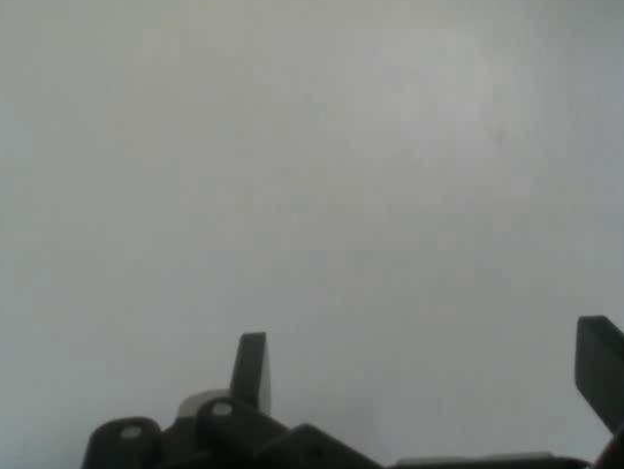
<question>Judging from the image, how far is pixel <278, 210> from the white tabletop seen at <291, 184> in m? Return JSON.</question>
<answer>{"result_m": 0.014}</answer>
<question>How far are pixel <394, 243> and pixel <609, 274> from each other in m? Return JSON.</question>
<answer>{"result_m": 0.104}</answer>
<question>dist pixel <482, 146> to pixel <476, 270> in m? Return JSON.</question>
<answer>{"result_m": 0.059}</answer>
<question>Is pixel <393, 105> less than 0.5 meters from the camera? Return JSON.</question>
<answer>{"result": true}</answer>
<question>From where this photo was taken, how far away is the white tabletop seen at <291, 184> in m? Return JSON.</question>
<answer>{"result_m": 0.324}</answer>
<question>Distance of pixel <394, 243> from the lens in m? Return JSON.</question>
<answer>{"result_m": 0.328}</answer>
